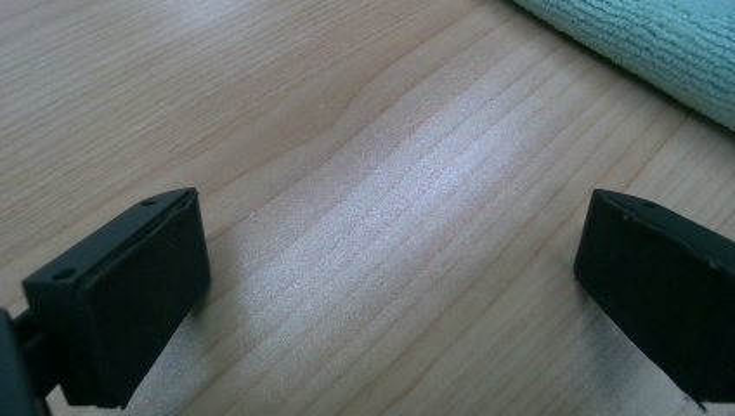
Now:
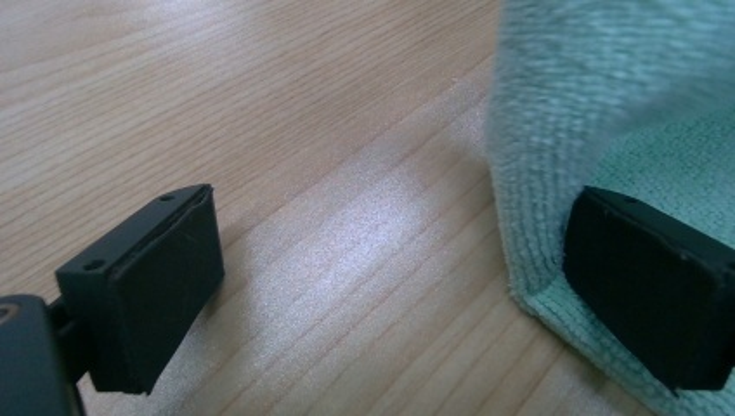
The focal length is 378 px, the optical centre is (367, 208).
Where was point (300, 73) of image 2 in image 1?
out of view
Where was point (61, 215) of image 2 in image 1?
[260, 37]
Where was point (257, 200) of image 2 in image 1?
[416, 29]
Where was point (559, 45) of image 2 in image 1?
out of view
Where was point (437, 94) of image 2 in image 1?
out of view
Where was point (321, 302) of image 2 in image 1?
[481, 96]
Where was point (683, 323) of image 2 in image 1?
on the gripper
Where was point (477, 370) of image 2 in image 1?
[610, 141]
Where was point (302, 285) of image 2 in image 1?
[463, 84]
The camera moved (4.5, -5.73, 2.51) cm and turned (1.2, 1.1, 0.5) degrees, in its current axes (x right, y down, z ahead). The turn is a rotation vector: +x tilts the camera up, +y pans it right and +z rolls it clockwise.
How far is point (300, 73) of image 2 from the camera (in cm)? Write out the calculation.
Match in image 1: out of view, so can't triangulate
Estimated depth ≈ 12.6 cm
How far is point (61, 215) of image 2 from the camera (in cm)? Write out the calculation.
Match in image 1: (260, 37)
Lens distortion: small
With the camera's turn undone = (260, 37) rotated by (-1.2, -1.1, -0.5) degrees = (252, 46)
Disparity in x = 252 - 61 = 191 px
Pixels from centre = 252 - 367 = -115 px
Depth = (focal length × move right - pixels from centre × move ahead) / disparity = (378 × 4.5 - (-115) × 2.51) / 191 = (1701 - (-288.65)) / 191 = 1989.65 / 191 = 10.4 cm
